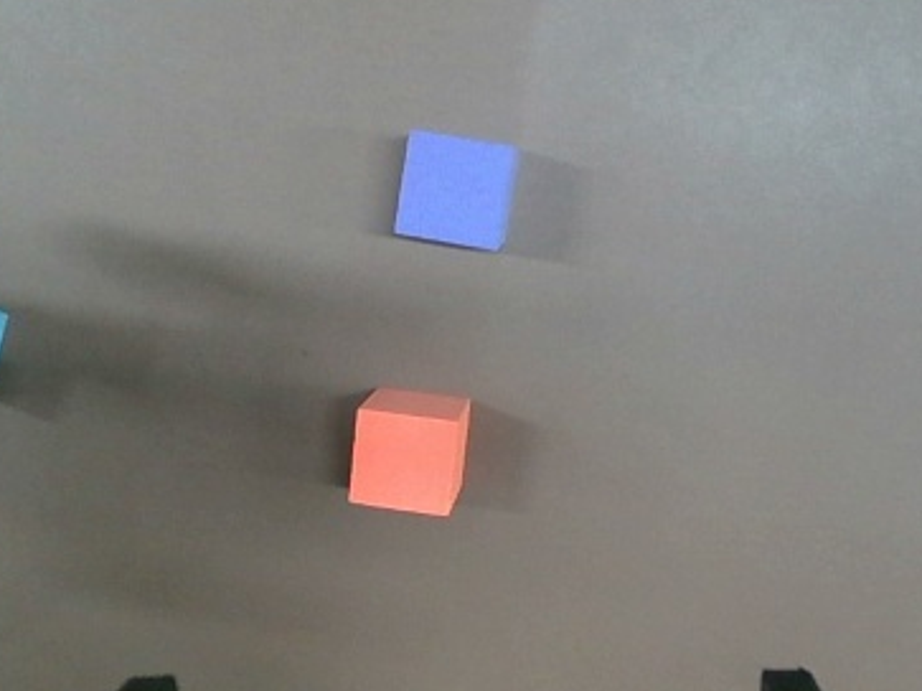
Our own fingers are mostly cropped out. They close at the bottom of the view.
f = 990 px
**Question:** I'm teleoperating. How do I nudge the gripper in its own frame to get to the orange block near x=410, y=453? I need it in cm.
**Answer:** left: 6.2 centimeters / down: 6.3 centimeters / forward: 42.6 centimeters

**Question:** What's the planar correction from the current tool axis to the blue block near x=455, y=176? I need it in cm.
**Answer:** left: 3.2 centimeters / up: 10.1 centimeters

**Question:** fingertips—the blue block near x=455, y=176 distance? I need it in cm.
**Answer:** approximately 42.8 centimeters

